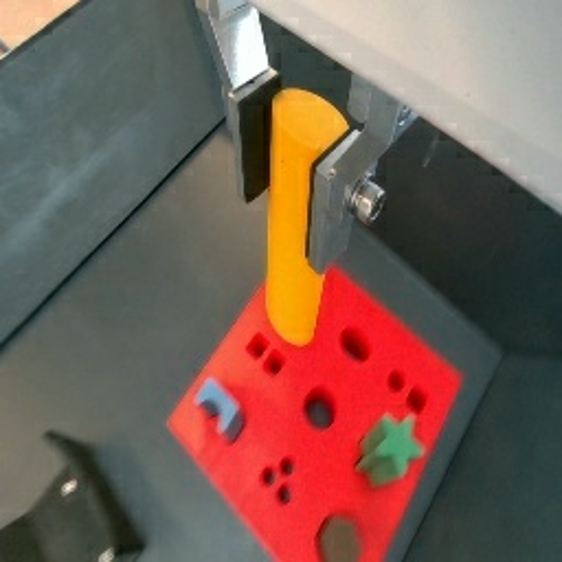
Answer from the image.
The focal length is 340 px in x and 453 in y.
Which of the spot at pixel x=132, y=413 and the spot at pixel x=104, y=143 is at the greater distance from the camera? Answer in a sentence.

The farther one is the spot at pixel x=104, y=143.

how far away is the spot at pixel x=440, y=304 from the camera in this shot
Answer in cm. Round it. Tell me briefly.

Around 46 centimeters.

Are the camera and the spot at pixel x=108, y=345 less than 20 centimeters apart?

nope

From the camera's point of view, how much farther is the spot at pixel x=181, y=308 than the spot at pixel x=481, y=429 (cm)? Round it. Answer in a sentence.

The spot at pixel x=181, y=308 sits 9 centimeters further back.

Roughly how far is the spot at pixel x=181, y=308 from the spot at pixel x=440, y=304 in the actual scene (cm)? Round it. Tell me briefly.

Around 35 centimeters.

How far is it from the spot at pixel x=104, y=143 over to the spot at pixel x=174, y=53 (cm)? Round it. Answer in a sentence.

It comes to 16 centimeters.

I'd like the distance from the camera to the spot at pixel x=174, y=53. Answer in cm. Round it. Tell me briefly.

Around 54 centimeters.

